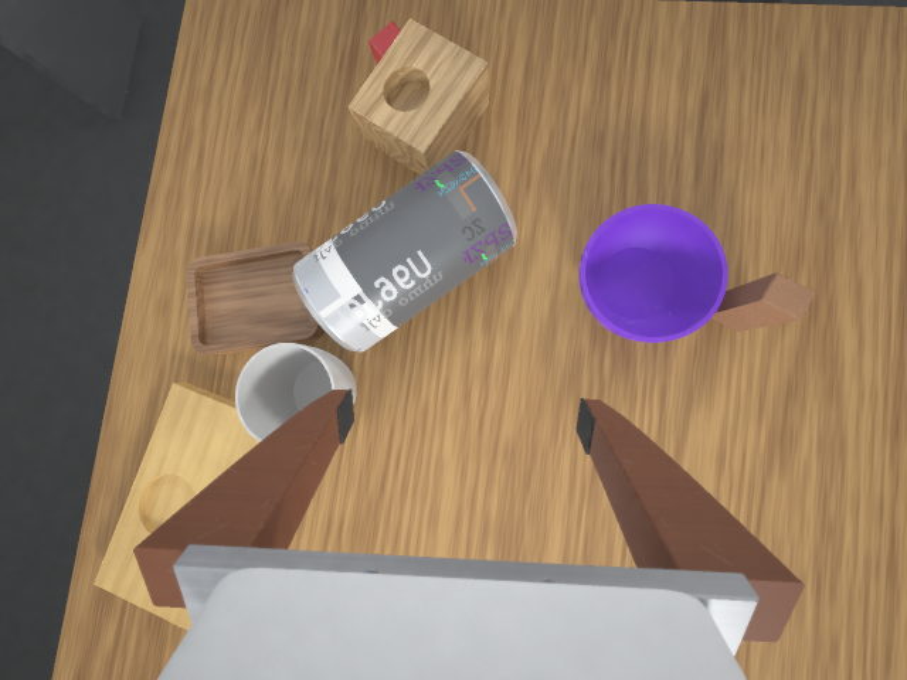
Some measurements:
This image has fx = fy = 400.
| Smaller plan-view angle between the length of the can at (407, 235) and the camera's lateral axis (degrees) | 34 degrees |
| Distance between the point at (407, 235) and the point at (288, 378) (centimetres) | 13.2 centimeters |
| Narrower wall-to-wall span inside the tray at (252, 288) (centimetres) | 5.6 centimeters |
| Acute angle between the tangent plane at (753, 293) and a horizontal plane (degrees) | 90 degrees |
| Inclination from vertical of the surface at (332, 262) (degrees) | 74 degrees |
